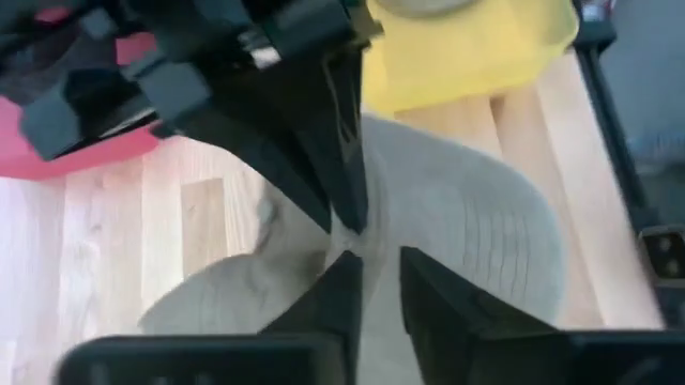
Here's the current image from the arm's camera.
Up or down, and how much, to bring the fingers in line with the yellow tray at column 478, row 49 in the wrist camera picture? Answer in a sentence.
From the hand camera's perspective, the yellow tray is offset from the gripper centerline by 7.7 centimeters up.
What distance separates the yellow tray from the camera? Answer in a sentence.
The yellow tray lies at roughly 35.9 centimeters from the camera.
Operator question: is the yellow tray to the gripper's left in this view?
No
